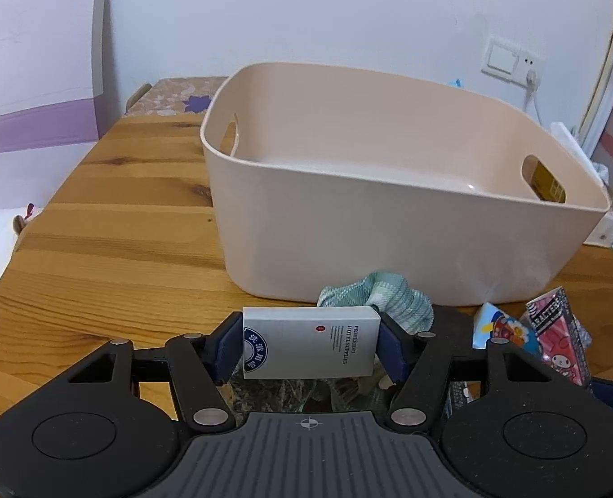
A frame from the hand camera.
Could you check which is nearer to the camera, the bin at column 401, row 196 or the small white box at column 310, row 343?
the small white box
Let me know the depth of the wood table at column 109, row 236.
approx. 26.7cm
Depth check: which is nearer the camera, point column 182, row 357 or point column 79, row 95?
point column 182, row 357
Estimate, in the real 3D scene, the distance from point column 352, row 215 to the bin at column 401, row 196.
approx. 2.6cm
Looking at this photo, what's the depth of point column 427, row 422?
approx. 5.9cm
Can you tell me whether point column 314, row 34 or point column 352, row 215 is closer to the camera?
point column 352, row 215
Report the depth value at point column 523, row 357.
approx. 7.9cm
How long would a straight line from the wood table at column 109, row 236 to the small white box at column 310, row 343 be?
approx. 23.5cm
